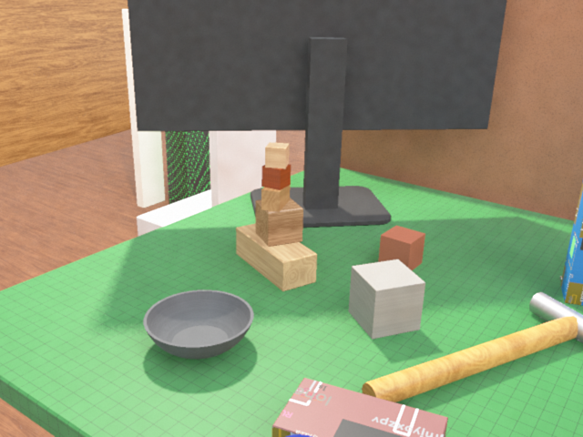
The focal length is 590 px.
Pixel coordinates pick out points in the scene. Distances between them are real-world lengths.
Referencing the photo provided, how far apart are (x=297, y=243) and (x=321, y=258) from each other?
2.76 inches

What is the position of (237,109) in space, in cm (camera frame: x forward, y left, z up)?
(91.8, 8.4, 16.9)

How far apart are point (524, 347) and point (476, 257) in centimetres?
25.4

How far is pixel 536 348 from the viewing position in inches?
23.87

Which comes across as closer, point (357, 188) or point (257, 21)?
point (257, 21)

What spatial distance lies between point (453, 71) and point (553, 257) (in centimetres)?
33.3

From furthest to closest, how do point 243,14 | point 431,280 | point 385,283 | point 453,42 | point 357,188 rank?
point 357,188 → point 453,42 → point 243,14 → point 431,280 → point 385,283

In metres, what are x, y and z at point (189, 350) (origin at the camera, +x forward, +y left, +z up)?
(0.565, 0.097, -0.126)

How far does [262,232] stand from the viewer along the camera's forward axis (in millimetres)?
765

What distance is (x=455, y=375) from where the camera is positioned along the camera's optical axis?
558mm

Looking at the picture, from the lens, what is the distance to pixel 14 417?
6.095 feet

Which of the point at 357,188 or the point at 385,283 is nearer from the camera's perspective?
the point at 385,283

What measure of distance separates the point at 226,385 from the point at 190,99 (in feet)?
1.60

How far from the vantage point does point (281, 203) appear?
0.74 metres

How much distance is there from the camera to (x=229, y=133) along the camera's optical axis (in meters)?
1.85

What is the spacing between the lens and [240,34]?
2.876ft

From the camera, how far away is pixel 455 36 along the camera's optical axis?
925 millimetres
